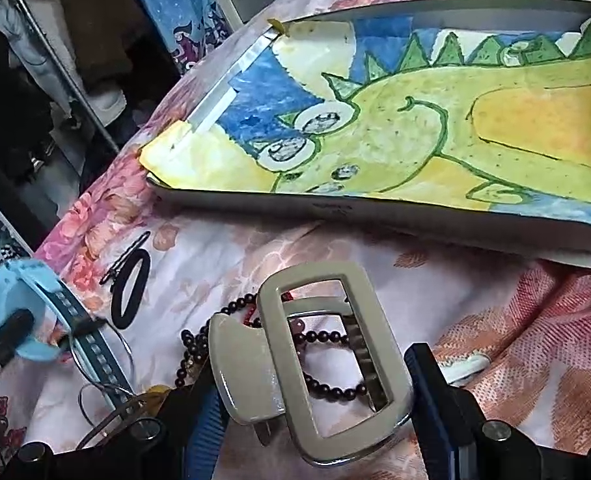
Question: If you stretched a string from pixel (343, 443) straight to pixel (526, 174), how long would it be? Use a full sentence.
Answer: From pixel (343, 443) to pixel (526, 174) it is 18.2 centimetres.

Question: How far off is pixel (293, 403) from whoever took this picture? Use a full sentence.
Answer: From the lens, pixel (293, 403) is about 10.0 centimetres away.

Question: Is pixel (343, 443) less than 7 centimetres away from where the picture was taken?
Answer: No.

